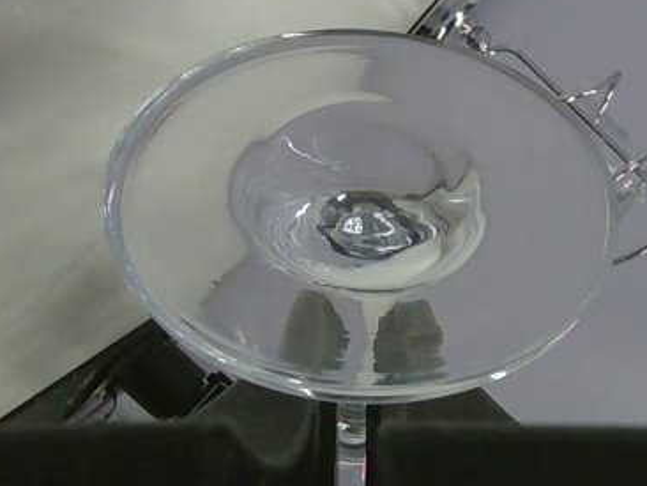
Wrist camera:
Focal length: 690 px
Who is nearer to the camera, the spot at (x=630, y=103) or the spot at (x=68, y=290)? the spot at (x=68, y=290)
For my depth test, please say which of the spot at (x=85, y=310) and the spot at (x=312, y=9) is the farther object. the spot at (x=85, y=310)
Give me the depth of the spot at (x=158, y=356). roughly 669 mm
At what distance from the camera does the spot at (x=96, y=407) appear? roughly 627 mm
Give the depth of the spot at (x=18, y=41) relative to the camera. roughly 118 mm
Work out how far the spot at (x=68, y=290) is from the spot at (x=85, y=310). roughly 60 mm
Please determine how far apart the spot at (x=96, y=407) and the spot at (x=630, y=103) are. roughly 724 mm
